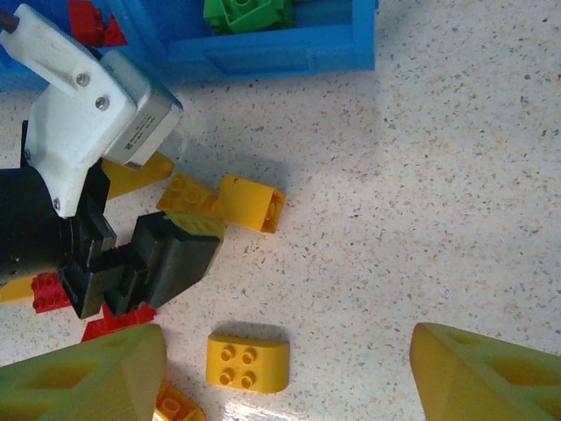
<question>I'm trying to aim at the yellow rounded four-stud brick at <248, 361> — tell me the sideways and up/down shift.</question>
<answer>Left by 25 millimeters / down by 124 millimeters.</answer>
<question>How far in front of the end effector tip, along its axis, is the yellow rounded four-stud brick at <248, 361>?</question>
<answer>99 millimeters.</answer>
